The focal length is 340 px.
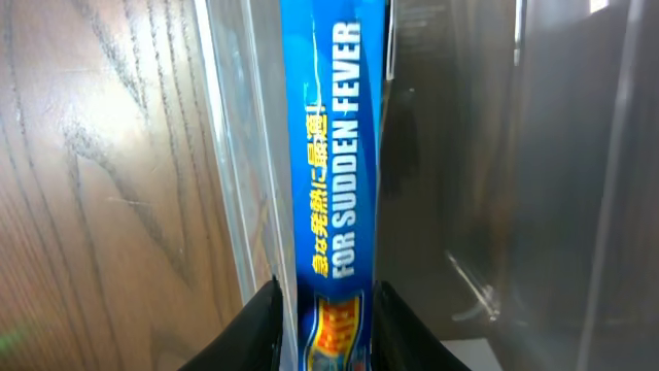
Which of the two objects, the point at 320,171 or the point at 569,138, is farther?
the point at 569,138

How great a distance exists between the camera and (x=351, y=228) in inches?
2.75

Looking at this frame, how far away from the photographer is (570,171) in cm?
18.6

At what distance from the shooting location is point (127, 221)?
0.208 meters

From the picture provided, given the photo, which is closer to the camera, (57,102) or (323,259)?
(323,259)

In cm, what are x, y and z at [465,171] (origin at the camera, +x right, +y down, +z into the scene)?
(7.9, -0.7, 18.9)

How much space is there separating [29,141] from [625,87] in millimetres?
334

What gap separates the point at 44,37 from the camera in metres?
0.179

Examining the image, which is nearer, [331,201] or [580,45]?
[331,201]

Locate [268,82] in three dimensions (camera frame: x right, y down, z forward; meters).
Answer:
(-0.032, -0.055, 0.181)

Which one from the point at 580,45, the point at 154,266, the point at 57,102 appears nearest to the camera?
the point at 580,45

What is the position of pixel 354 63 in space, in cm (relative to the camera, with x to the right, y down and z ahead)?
(0.5, -2.3, 6.3)

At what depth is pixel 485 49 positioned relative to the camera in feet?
0.560

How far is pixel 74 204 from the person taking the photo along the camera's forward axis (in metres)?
0.206

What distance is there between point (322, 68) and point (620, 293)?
250mm

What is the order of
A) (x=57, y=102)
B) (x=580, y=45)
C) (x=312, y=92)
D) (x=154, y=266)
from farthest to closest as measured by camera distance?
(x=154, y=266) > (x=57, y=102) > (x=580, y=45) > (x=312, y=92)

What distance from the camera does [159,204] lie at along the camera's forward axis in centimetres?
20.4

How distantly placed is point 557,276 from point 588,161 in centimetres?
7.3

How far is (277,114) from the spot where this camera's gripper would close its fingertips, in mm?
119

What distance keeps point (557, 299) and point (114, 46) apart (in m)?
0.301

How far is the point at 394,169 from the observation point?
19.0 cm

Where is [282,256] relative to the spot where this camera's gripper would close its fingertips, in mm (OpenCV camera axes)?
(-27, 10, 115)

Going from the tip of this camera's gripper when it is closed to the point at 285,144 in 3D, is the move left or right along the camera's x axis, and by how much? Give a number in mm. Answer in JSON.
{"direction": "left", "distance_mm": 23}

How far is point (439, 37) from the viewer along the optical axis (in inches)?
6.70

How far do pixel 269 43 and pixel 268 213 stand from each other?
96mm

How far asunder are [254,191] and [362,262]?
13.6 cm

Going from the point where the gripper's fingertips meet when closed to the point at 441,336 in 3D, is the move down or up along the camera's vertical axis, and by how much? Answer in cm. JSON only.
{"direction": "down", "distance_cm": 6.6}
